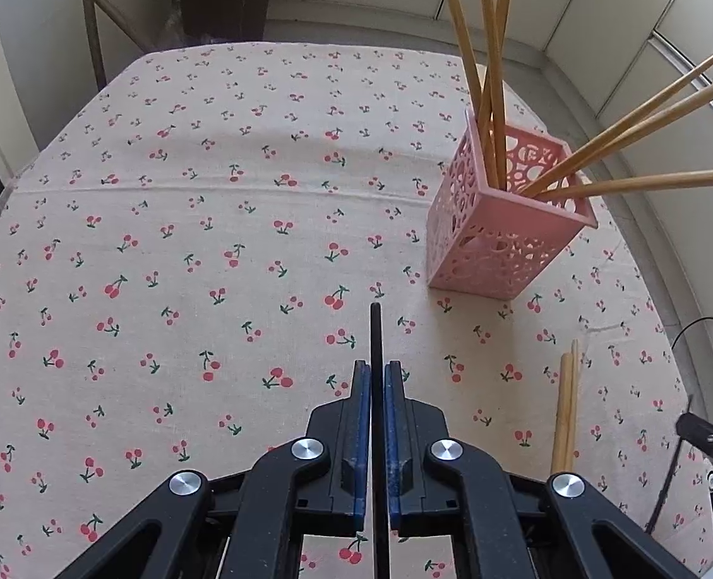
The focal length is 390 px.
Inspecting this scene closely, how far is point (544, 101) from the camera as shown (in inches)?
39.10

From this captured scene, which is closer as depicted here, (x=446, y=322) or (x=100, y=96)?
(x=446, y=322)

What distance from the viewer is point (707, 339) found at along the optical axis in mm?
552

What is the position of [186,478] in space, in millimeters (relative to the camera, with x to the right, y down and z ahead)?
(-35, 38, 67)

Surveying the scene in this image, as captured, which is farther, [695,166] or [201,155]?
[695,166]

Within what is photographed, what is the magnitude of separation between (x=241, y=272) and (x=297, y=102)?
0.186 meters

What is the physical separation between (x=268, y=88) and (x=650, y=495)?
498 mm

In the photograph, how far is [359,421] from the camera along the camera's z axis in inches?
3.54

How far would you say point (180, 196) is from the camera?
0.884 feet

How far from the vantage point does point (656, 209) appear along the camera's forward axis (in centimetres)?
69.0

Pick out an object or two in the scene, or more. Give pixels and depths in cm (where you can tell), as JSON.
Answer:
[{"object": "pink perforated holder", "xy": [496, 239], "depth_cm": 21.4}, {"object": "cherry-print tablecloth", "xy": [177, 271], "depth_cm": 23.9}, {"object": "black chopstick", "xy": [377, 334]}]

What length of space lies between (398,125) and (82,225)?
11.38 inches

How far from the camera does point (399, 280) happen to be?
266 mm

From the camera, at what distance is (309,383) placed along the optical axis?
0.220 meters

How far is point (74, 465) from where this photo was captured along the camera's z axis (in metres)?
0.166

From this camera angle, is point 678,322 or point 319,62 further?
point 678,322

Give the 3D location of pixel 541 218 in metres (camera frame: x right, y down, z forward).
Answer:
(0.098, -0.038, 0.189)

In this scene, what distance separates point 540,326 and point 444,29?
1.118 meters
